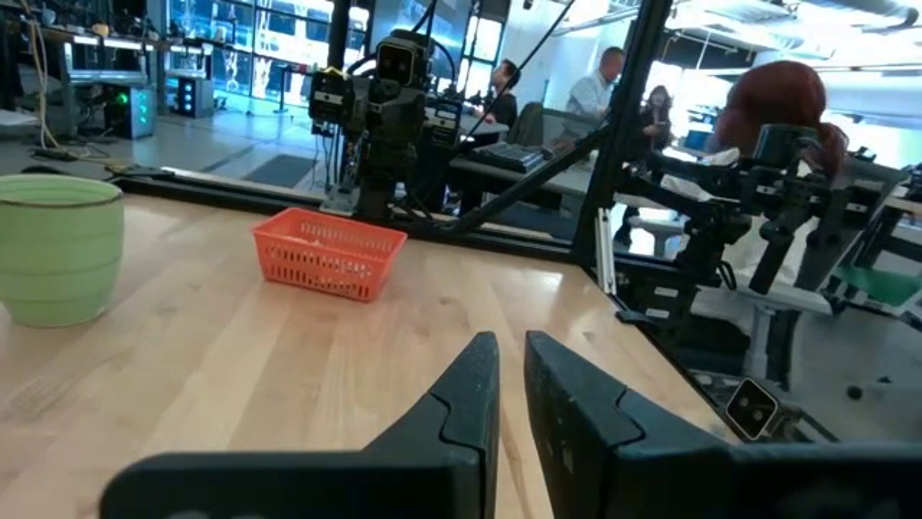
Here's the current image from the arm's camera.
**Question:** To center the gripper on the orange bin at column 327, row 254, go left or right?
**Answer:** Left.

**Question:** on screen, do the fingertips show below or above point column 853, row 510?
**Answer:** In the photo, the fingertips are above point column 853, row 510.

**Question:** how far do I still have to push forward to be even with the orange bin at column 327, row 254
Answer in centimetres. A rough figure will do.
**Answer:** 36 cm from the fingertips.

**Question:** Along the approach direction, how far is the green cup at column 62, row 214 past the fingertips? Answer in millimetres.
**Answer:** Something like 221 mm.

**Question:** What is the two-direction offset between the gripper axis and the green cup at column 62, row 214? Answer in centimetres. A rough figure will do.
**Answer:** The sideways and vertical offset from the gripper's axis to the green cup at column 62, row 214 is 29 cm left and 2 cm down.

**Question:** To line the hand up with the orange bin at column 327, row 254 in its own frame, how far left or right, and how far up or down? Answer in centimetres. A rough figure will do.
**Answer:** In the end effector's frame, pointing the fingers straight at the orange bin at column 327, row 254 calls for a shift of 15 cm left and 10 cm down.

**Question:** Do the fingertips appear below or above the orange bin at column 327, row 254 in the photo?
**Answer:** In the photo, the fingertips are below the orange bin at column 327, row 254.

